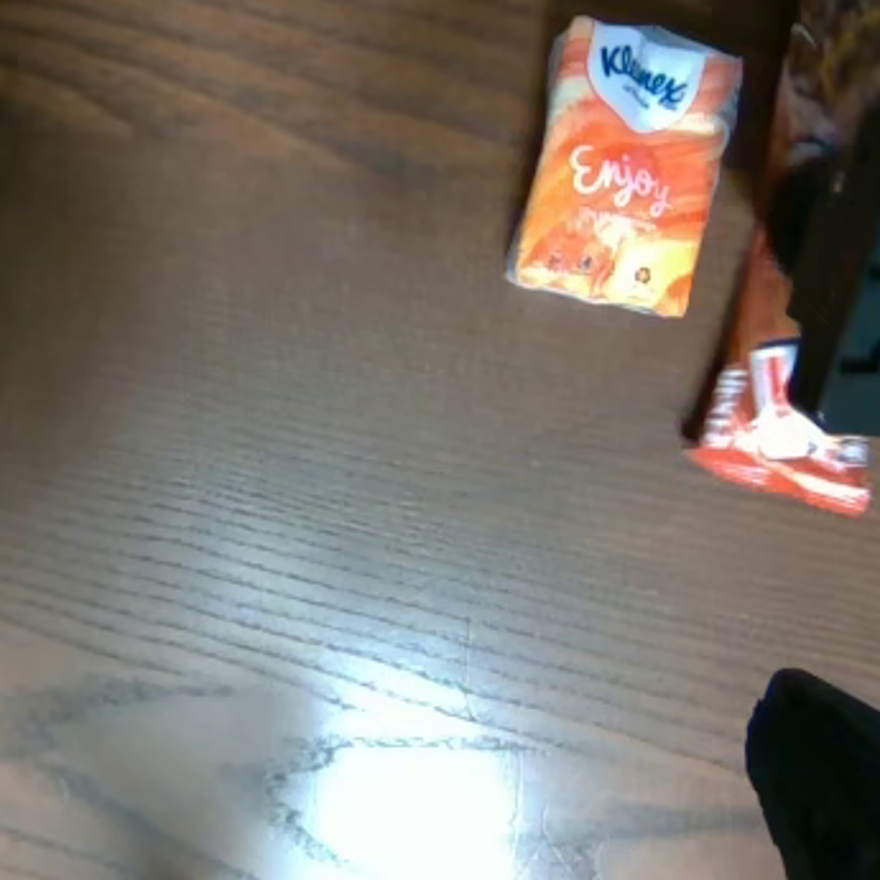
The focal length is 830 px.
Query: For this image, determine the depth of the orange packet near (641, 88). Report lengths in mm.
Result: 223 mm
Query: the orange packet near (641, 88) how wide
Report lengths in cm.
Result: 4.9 cm
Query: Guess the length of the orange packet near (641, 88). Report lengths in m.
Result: 0.075 m
